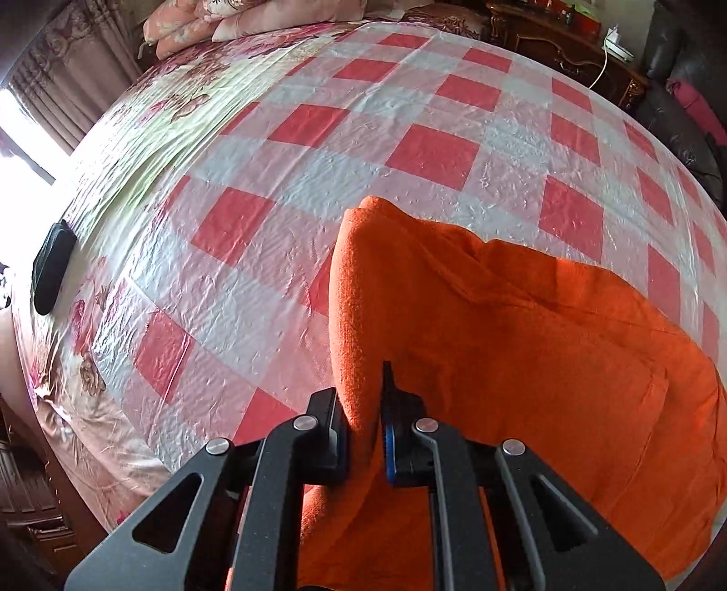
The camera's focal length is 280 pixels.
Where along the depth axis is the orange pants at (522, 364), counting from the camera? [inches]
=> 4.8
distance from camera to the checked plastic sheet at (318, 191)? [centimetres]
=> 18.4
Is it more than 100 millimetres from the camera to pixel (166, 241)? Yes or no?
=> yes
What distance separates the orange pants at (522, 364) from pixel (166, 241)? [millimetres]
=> 273
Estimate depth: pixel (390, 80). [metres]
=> 0.220
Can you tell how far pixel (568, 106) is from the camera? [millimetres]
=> 195
